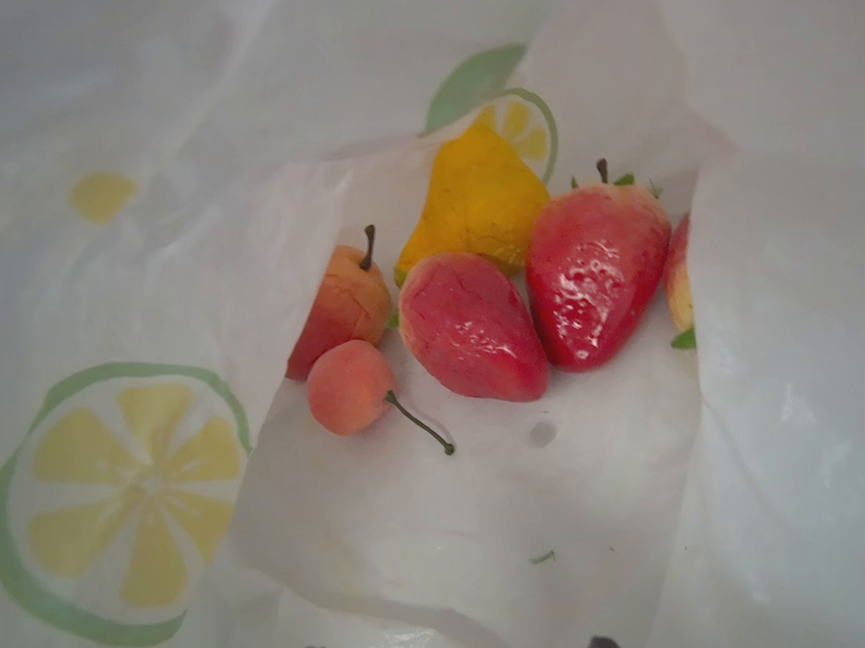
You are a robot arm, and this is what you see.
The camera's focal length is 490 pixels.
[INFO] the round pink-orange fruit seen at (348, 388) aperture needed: 4cm
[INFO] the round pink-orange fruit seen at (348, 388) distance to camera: 21cm
